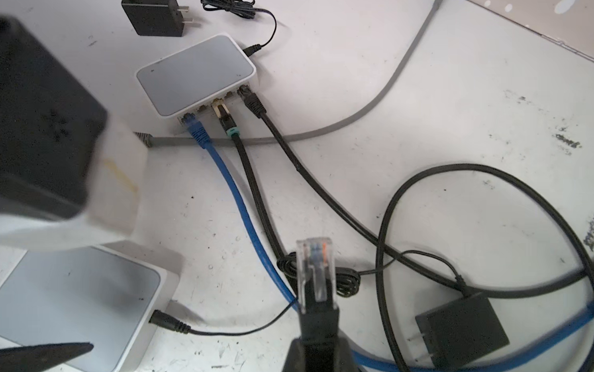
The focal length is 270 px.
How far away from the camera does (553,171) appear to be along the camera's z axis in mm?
253

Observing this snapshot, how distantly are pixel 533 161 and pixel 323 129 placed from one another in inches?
8.60

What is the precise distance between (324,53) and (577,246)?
31.1 cm

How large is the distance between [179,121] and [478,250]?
294 mm

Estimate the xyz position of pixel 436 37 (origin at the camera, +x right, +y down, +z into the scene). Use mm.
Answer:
(178, -176, 334)

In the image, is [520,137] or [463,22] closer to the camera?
[520,137]

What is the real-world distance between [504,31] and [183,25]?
40.7 cm

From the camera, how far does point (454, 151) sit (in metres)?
0.264

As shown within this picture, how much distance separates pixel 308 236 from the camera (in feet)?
0.755

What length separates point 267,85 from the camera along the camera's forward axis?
0.302 m

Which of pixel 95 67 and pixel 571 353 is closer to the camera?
pixel 571 353

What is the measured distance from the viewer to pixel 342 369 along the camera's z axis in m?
0.074

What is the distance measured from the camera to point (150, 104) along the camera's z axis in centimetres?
26.4

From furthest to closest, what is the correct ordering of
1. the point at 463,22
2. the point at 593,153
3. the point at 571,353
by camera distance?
the point at 463,22 → the point at 593,153 → the point at 571,353

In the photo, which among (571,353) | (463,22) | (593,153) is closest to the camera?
(571,353)

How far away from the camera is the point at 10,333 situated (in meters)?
0.186

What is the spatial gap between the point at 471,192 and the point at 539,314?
107 mm

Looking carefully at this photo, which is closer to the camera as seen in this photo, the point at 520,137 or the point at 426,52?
the point at 520,137

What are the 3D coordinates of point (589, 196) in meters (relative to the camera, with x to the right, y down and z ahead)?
(0.289, 0.010, 0.240)

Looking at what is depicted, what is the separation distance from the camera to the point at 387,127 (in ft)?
0.910

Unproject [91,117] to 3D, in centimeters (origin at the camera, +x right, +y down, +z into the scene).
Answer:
(-4.9, -1.5, 6.9)

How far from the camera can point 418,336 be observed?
0.195 m

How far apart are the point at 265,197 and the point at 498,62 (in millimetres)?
323
